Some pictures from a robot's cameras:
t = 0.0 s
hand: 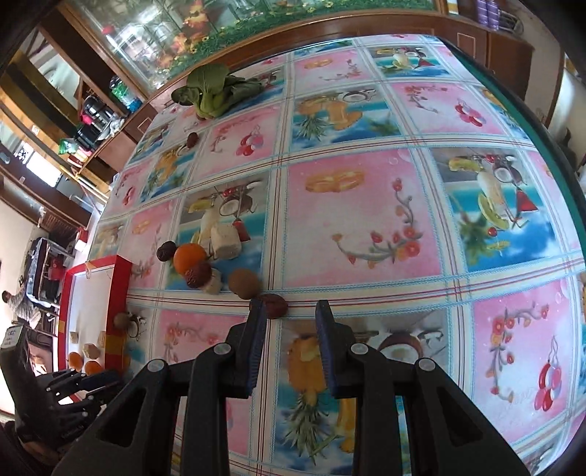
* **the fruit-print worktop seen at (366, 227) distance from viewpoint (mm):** 172
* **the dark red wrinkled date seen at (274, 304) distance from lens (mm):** 159
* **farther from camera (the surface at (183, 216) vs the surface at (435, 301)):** surface at (183, 216)
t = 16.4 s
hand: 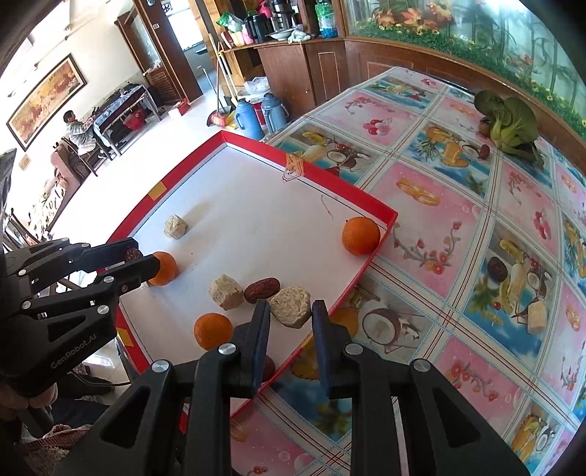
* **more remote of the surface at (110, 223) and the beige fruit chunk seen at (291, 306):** surface at (110, 223)
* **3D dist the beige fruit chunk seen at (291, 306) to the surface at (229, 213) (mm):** 155
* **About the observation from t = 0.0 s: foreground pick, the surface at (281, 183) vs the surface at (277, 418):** surface at (277, 418)
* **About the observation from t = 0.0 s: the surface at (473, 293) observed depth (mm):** 121
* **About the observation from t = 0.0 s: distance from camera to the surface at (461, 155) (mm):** 162
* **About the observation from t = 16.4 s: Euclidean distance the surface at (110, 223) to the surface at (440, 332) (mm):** 2349
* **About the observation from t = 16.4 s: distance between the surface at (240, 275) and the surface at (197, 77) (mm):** 4013
